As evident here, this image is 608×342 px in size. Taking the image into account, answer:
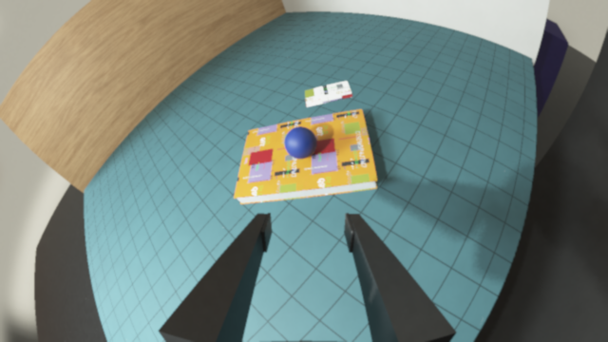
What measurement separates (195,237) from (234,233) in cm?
7.1

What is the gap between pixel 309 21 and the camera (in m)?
0.69

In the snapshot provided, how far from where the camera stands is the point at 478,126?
276 millimetres

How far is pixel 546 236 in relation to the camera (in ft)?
0.99

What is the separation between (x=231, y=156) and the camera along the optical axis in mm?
381

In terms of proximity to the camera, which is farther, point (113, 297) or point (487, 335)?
point (487, 335)

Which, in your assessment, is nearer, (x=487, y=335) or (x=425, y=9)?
(x=487, y=335)

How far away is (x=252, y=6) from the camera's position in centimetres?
72.1

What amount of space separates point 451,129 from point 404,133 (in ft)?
0.26

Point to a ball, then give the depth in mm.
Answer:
[300,142], 274 mm

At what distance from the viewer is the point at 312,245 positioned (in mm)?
256

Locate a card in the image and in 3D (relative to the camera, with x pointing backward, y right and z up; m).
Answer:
(328, 93), at (-0.405, 0.045, 0.144)

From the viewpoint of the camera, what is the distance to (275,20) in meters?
0.80

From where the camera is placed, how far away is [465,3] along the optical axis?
370 mm

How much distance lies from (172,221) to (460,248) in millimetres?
420

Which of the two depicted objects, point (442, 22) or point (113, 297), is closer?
point (113, 297)

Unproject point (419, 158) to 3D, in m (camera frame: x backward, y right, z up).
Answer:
(-0.279, 0.156, 0.017)

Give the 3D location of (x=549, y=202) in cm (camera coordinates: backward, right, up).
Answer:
(-34.6, 66.0, -8.6)

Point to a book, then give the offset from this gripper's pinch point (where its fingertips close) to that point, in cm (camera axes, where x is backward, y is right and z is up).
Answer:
[314, 173], offset (-13.3, 1.1, 3.4)

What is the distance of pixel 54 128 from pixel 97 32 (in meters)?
0.32
